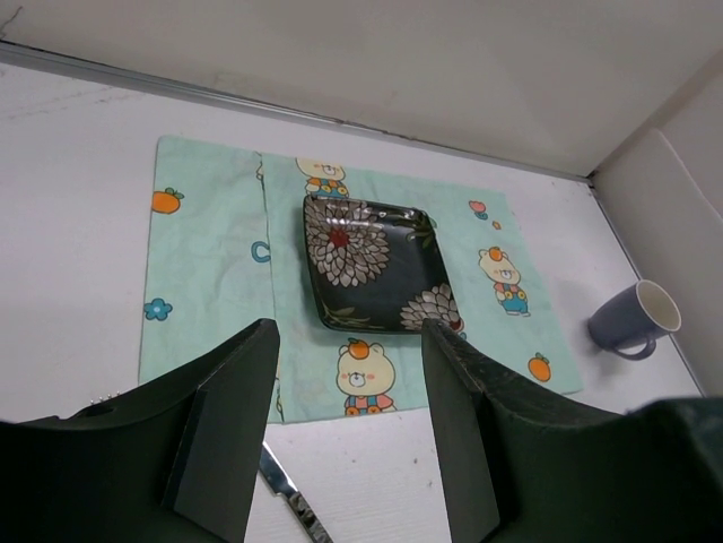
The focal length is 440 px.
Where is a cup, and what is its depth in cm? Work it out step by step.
Pixel: (641, 316)
Opposite edges: (605, 349), (667, 294)
Size in the image = √((667 − 605)² + (349 − 294)²) = 83 px
Physical size ≈ 11.7 cm
Depth = focal length × physical size ÷ size in the image = 440 × 11.7 ÷ 83 = 62.0 cm
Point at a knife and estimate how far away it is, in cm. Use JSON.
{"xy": [279, 481], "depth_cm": 40.1}
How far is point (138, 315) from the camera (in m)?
0.426
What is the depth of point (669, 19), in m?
0.682
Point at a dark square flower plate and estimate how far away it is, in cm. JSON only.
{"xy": [377, 272], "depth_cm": 56.6}
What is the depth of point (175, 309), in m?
0.443
